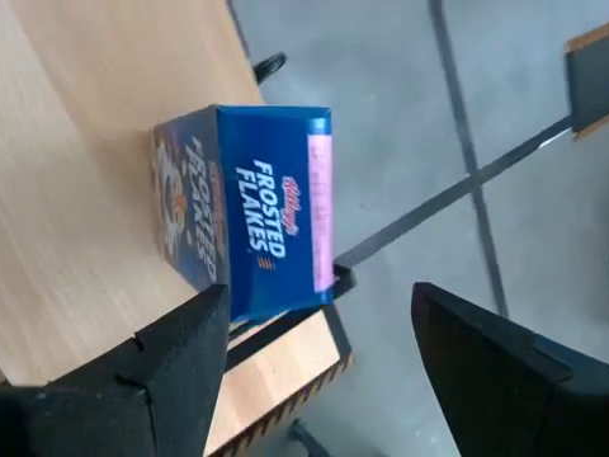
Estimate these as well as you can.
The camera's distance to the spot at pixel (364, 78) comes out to 1.53 m.
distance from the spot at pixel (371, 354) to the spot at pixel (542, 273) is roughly 1.19 m
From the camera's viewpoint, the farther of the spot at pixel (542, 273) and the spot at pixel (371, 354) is the spot at pixel (542, 273).
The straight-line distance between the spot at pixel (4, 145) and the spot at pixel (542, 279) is 2.58 m.
